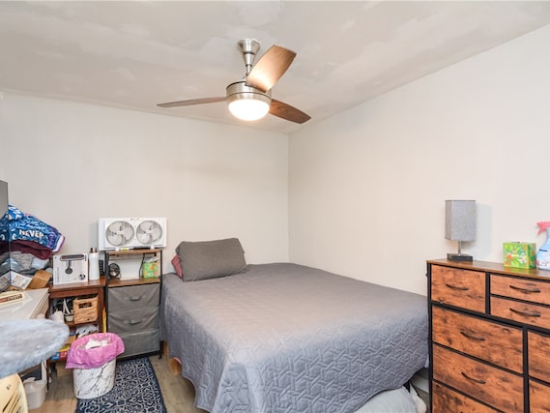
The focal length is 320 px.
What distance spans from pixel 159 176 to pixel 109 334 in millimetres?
1658

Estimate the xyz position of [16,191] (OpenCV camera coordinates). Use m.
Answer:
(-2.37, -0.13, 2.94)

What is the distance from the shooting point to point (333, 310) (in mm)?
2035

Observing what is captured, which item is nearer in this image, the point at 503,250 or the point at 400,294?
the point at 503,250

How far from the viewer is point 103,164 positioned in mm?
3283

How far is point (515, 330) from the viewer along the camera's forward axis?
1.62 meters

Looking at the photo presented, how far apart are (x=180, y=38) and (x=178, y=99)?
1.10 meters

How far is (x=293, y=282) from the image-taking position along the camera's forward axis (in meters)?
2.95

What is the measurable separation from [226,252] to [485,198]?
2390 millimetres

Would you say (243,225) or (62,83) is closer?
(62,83)

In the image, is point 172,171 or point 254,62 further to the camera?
point 172,171

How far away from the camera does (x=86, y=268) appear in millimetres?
2915

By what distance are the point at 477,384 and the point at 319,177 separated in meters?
2.46

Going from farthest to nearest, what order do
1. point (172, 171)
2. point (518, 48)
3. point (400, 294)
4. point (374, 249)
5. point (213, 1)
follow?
point (172, 171)
point (374, 249)
point (400, 294)
point (518, 48)
point (213, 1)

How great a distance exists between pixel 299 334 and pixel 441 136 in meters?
1.82

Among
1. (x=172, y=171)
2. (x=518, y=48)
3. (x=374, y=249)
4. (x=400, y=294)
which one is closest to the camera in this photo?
(x=518, y=48)

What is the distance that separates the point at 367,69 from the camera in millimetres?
2403

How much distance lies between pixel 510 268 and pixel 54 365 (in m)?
3.52

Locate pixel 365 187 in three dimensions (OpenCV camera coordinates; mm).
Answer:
(883, -188, 3078)

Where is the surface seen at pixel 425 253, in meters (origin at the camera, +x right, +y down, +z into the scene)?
(1.20, 0.38, 2.51)

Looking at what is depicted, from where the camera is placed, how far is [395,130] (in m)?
2.78

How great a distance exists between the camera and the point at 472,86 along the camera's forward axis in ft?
7.27

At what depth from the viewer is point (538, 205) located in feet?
6.13
